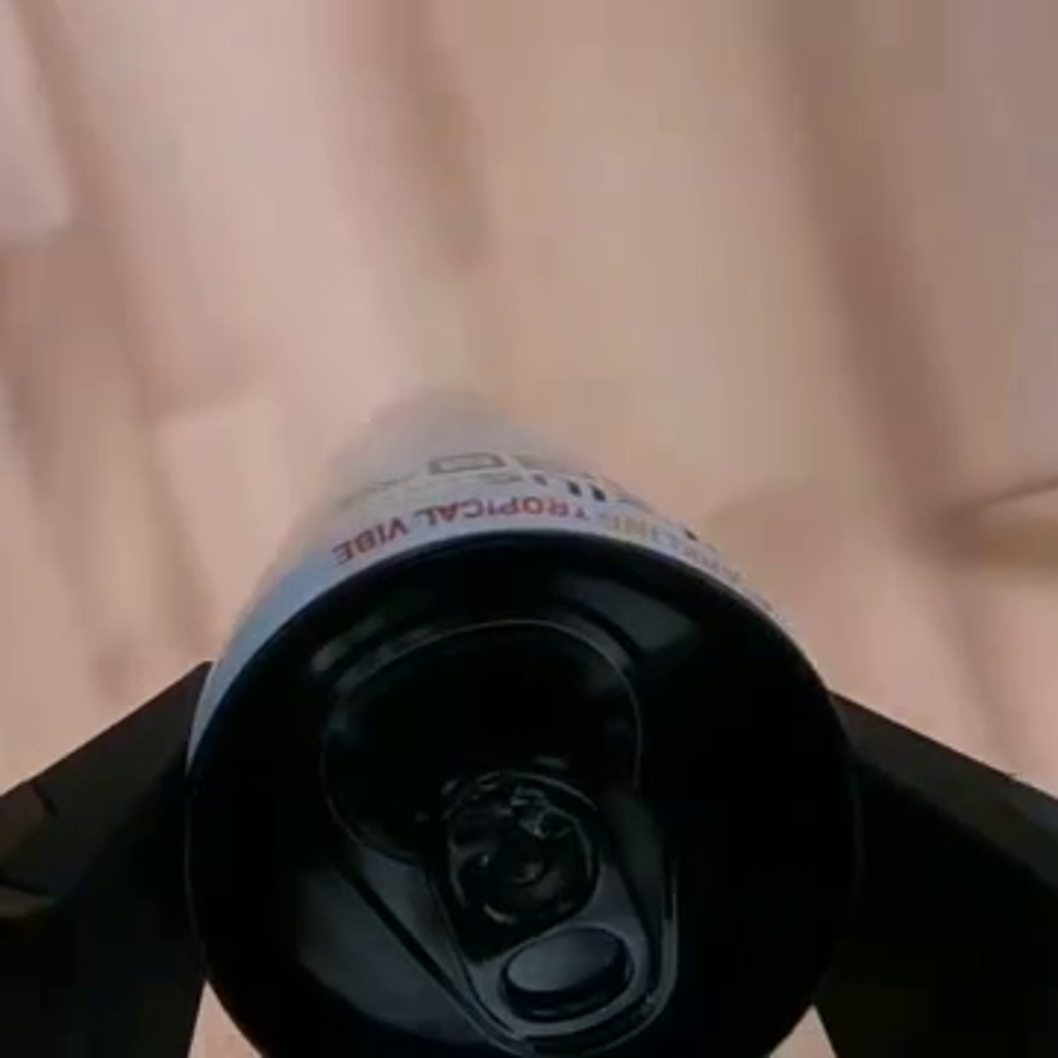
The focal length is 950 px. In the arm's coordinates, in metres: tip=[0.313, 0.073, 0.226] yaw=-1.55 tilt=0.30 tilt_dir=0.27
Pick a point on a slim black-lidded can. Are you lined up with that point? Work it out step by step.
Slim black-lidded can: at (512, 771)
Going straight down, the gripper lands at: (500, 696)
Error right in the image ≈ 0.000 m
Error up in the image ≈ 0.002 m
Image right, in the arm's axes = (cos(yaw), sin(yaw)) = (cos(-1.55), sin(-1.55)) = (0.021, -1.000)
Image up, in the arm's axes = (-sin(yaw), cos(yaw)) = (1.000, 0.021)
Move = error right × image right + error up × image up = 0.000 × (0.021, -1.000) + 0.002 × (1.000, 0.021) = (0.002, 0.000) m
New position = tip + move = (0.313, 0.073) + (0.002, 0.000) = (0.315, 0.073) m
Distance to move = √(0.002² + 0.000²) = 0.002 m
Lined up (within 0.02 m)? 0.002 < 0.02, so yes
